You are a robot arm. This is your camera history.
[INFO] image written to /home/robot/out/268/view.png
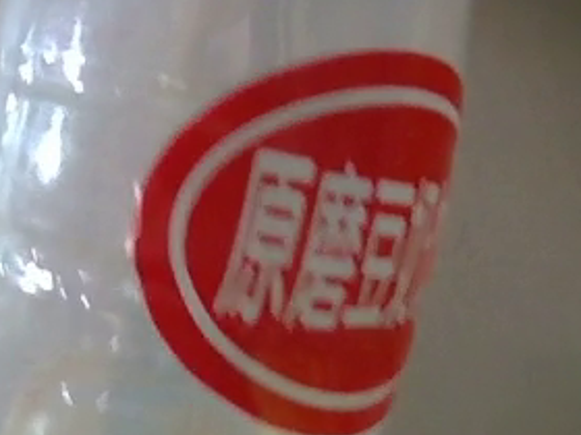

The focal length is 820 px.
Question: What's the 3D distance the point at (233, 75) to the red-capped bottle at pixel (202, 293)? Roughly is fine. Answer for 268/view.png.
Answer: ~19 millimeters.

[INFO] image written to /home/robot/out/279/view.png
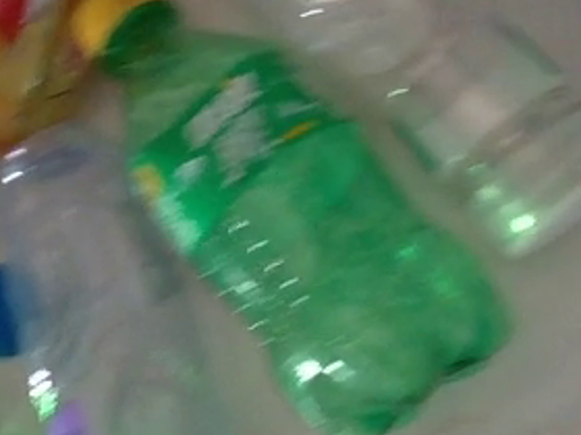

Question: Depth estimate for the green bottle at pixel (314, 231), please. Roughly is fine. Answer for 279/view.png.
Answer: ~211 millimeters.

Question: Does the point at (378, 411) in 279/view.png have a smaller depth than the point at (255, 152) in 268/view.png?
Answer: Nope.

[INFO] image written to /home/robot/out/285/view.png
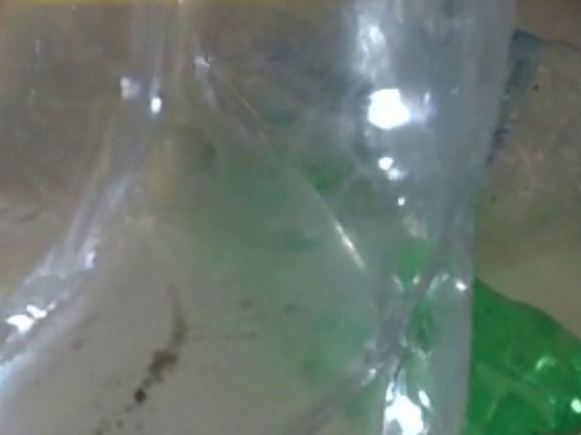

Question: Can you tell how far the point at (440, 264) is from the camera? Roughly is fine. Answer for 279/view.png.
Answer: ~207 millimeters.

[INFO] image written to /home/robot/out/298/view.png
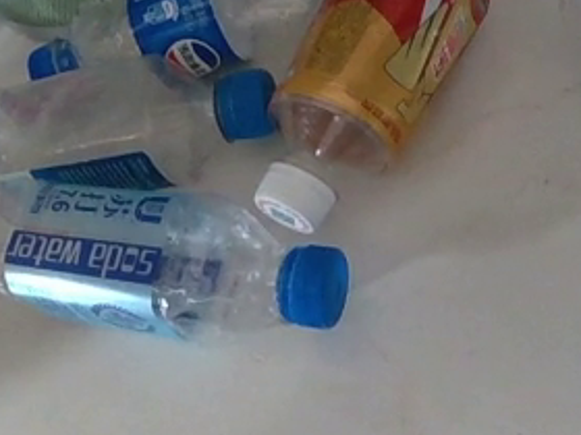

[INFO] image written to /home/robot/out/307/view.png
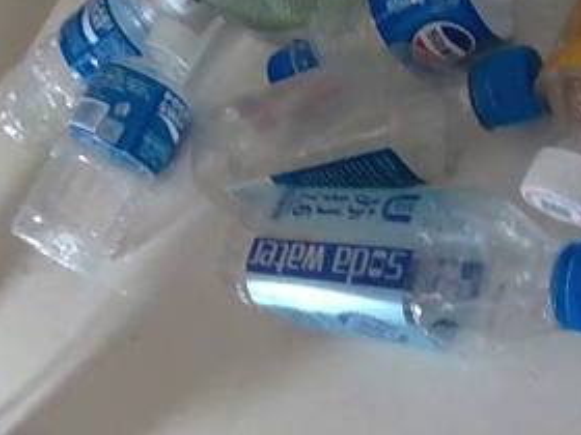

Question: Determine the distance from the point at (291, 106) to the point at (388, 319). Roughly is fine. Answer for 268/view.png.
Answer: ~23 millimeters.

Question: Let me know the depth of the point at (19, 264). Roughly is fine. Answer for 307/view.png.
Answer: ~557 millimeters.

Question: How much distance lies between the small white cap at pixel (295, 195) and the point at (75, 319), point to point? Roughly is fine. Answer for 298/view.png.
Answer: ~130 millimeters.

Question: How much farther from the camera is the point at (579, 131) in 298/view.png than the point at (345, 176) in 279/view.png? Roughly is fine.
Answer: 139 millimeters.

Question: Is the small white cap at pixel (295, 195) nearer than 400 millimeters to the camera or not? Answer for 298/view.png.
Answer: Yep.

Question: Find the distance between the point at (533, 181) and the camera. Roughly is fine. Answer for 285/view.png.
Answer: ~253 millimeters.

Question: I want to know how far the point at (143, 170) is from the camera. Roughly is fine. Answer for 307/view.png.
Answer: ~484 millimeters.

